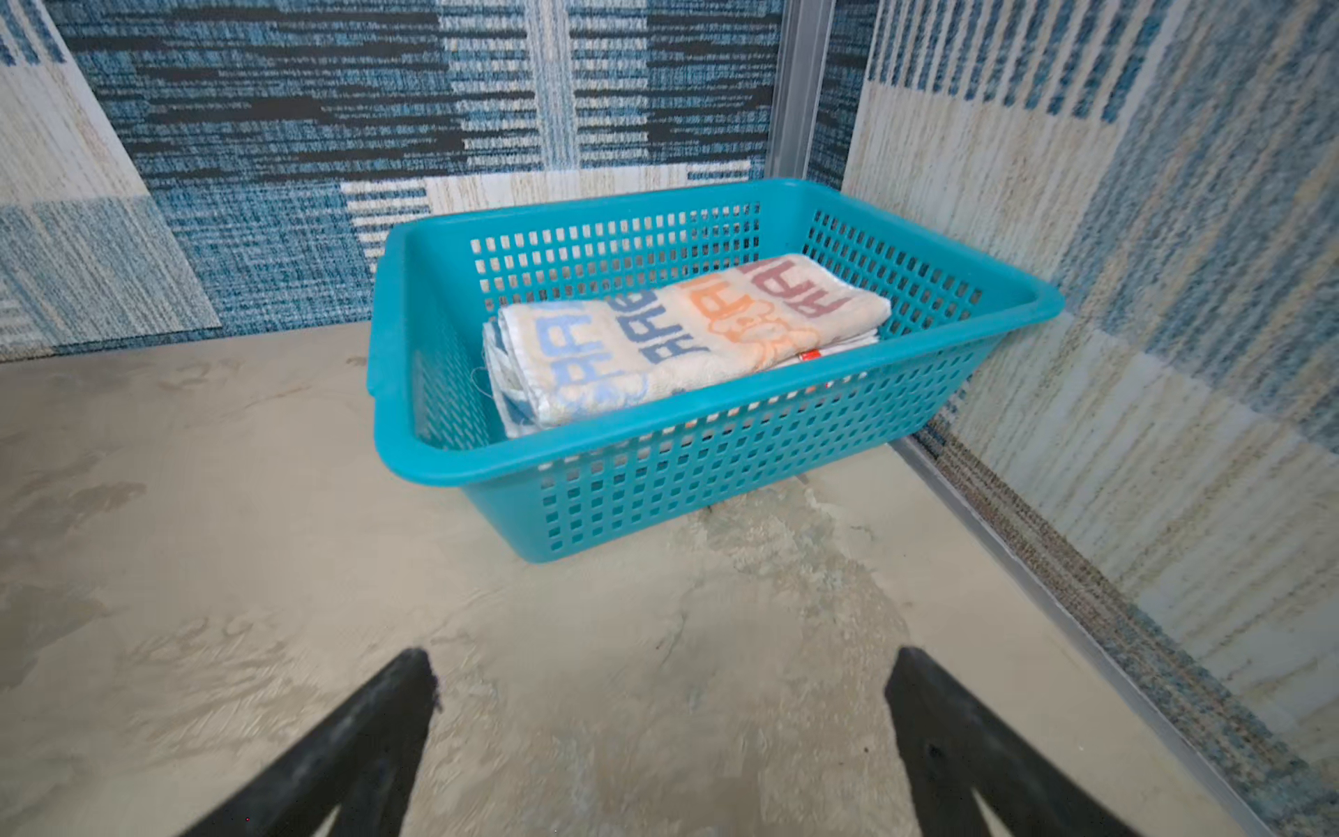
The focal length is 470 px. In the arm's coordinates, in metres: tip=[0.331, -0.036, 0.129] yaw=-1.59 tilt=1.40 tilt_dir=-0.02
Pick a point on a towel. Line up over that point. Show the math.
Towel: at (579, 358)
Going straight down, the gripper lands: below the image
Error right in the image ≈ -0.050 m
Error up in the image ≈ 0.220 m
Image right, in the arm's axes = (cos(yaw), sin(yaw)) = (cos(-1.59), sin(-1.59)) = (-0.019, -1.000)
Image up, in the arm's axes = (-sin(yaw), cos(yaw)) = (1.000, -0.019)
Move = error right × image right + error up × image up = -0.050 × (-0.019, -1.000) + 0.220 × (1.000, -0.019) = (0.221, 0.046) m
Target = tip + move = (0.331, -0.036) + (0.221, 0.046) = (0.552, 0.010) m
Length of the move = √(0.221² + 0.046²) = 0.226 m
Lined up before the move (within 0.02 m)? 0.226 ≥ 0.02, so no
